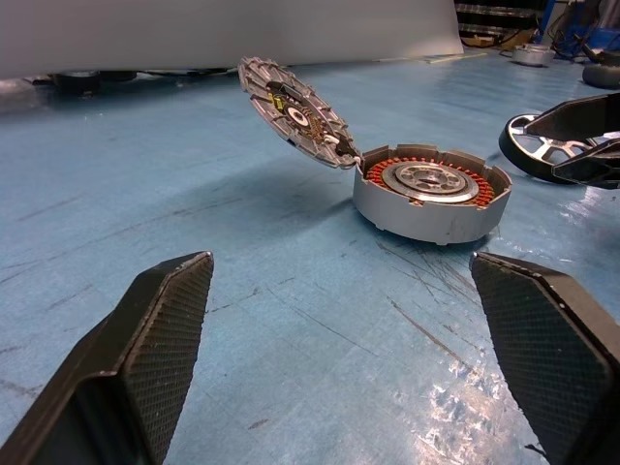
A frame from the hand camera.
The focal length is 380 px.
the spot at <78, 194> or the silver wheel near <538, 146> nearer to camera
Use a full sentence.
Of the two, the spot at <78, 194> and the silver wheel near <538, 146>, the one nearest the camera is the spot at <78, 194>.
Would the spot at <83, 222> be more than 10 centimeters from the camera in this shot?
Yes
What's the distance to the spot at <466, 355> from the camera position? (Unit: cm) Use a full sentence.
In camera coordinates, the spot at <466, 355> has a depth of 15.7 centimeters.
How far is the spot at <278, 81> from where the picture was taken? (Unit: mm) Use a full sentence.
The depth of the spot at <278, 81> is 245 millimeters.
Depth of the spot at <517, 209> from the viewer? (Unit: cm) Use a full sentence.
The distance between the lens and the spot at <517, 209> is 27.3 centimeters.
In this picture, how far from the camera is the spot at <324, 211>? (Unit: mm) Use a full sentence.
The distance between the lens and the spot at <324, 211> is 253 millimeters.
